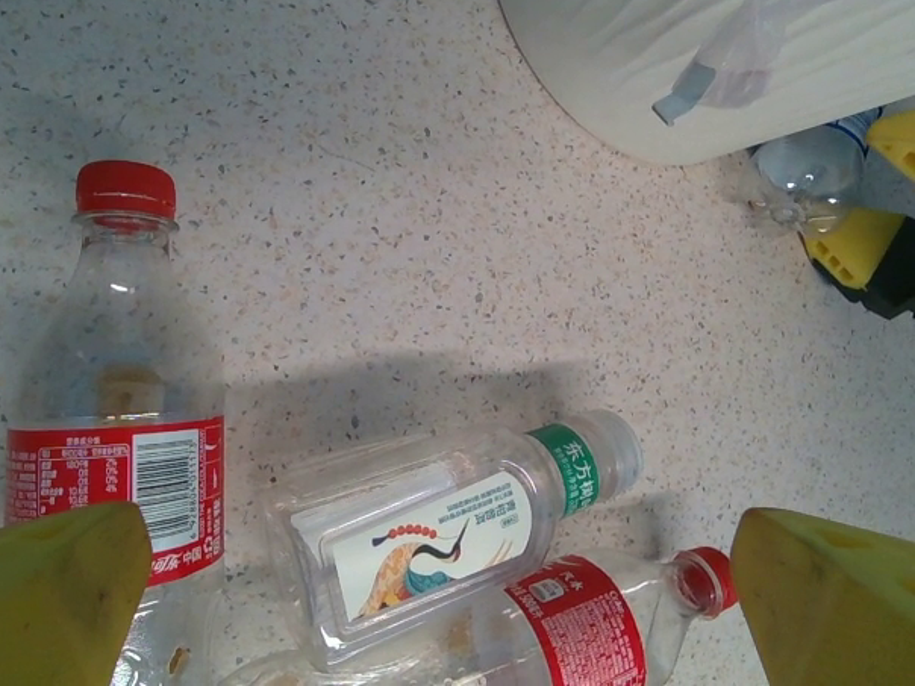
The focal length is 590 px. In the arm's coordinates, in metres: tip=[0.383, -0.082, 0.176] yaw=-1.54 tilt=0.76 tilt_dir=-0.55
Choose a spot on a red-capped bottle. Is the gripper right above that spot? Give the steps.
Red-capped bottle: pixel (118, 402)
Where the gripper would land: (256, 457)
Error right in the image ≈ -0.049 m
Error up in the image ≈ 0.022 m
Image right, in the arm's axes = (cos(yaw), sin(yaw)) = (cos(-1.54), sin(-1.54)) = (0.031, -1.000)
Image up, in the arm's axes = (-sin(yaw), cos(yaw)) = (1.000, 0.031)
Move = error right · image right + error up · image up = -0.049 · (0.031, -1.000) + 0.022 · (1.000, 0.031) = (0.020, 0.050) m
New position = tip + move = (0.383, -0.082) + (0.020, 0.050) = (0.403, -0.032) m
Length of the move = √(0.020² + 0.050²) = 0.054 m
Lined up (within 0.02 m)? 0.054 ≥ 0.02, so no
